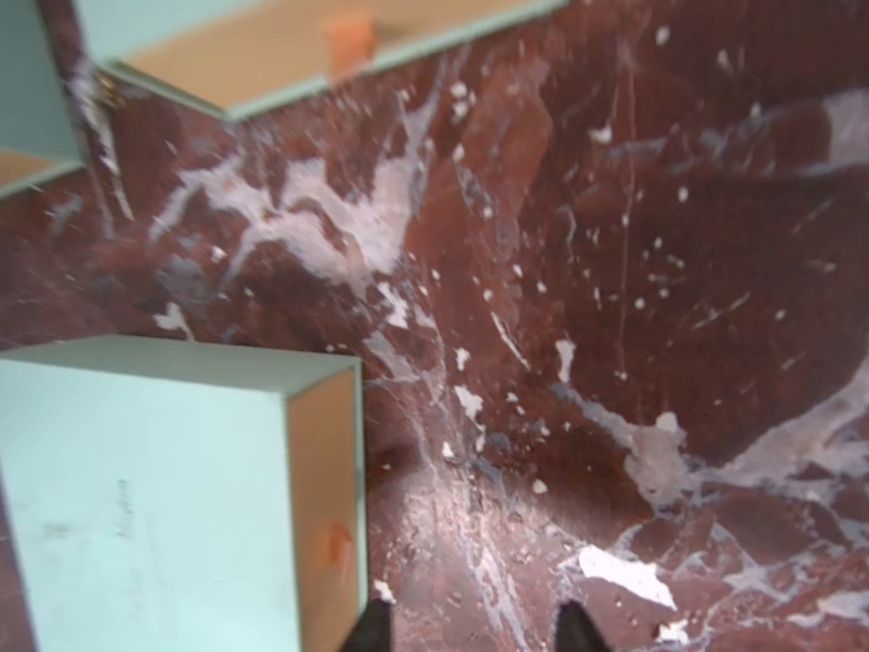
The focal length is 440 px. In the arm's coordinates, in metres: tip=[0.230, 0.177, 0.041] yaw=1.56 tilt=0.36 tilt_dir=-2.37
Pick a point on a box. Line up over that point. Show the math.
Box: pixel (179, 456)
Going straight down, the gripper lands at: (503, 530)
Gap right in the image ≈ -0.074 m
Gap up in the image ≈ 0.026 m
Image right, in the arm's axes = (cos(yaw), sin(yaw)) = (cos(1.56), sin(1.56)) = (0.011, 1.000)
Image up, in the arm's axes = (-sin(yaw), cos(yaw)) = (-1.000, 0.011)
Move = gap right × image right + gap up × image up = -0.074 × (0.011, 1.000) + 0.026 × (-1.000, 0.011) = (-0.027, -0.074) m
Target = tip + move = (0.230, 0.177) + (-0.027, -0.074) = (0.203, 0.103) m
Length of the move = √((-0.027)² + (-0.074)²) = 0.079 m
Lined up already (within 0.02 m)? 0.079 ≥ 0.02, so no
